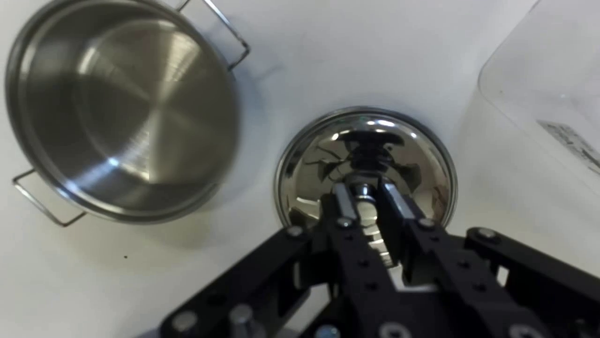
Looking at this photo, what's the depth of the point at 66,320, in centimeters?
Roughly 24 centimeters from the viewpoint.
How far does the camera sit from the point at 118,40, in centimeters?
Close to 17 centimeters.
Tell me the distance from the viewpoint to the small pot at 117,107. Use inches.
Depth: 7 inches.
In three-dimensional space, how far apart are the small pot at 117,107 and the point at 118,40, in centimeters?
Roughly 3 centimeters.
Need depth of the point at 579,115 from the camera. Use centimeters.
I'd estimate 17 centimeters.
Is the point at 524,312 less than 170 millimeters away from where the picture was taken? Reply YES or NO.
YES.
